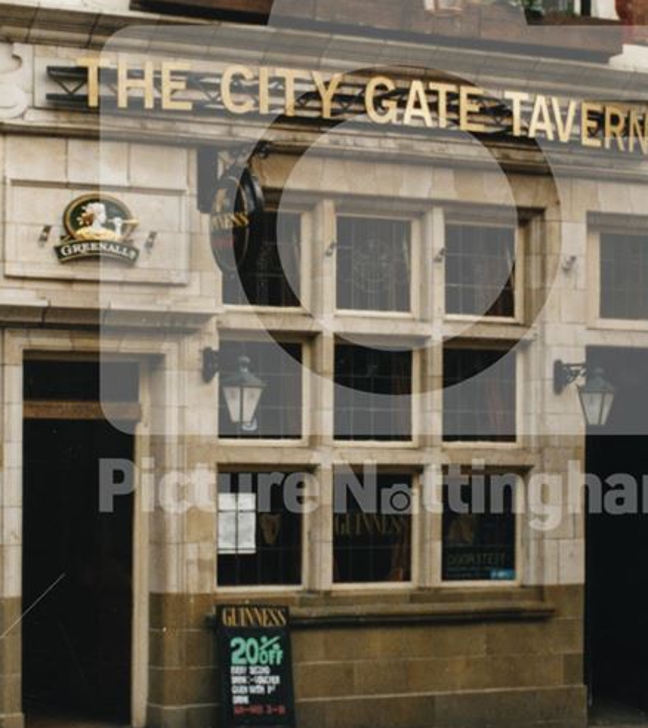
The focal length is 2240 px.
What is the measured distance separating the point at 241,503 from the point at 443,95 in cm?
346

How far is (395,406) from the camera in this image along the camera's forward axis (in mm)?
17285

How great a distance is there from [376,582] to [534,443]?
1769 mm

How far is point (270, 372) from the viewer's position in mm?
16707

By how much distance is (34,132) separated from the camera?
15486 millimetres

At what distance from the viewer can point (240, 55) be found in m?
16.2

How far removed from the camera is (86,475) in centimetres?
1706

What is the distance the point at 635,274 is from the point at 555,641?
10.1ft

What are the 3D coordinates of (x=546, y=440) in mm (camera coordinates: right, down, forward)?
(1771, 606, 17824)

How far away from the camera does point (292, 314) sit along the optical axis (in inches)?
657

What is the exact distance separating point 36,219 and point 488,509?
446cm

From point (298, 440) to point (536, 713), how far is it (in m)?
2.97

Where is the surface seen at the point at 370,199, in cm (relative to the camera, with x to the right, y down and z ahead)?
(35, -126, 1705)

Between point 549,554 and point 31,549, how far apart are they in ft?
13.3

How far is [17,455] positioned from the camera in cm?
1550

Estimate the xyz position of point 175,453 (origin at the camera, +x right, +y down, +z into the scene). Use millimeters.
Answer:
(-1068, 641, 16212)

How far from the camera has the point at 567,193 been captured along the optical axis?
17820 mm

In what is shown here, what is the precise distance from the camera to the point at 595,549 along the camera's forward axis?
63.2 ft
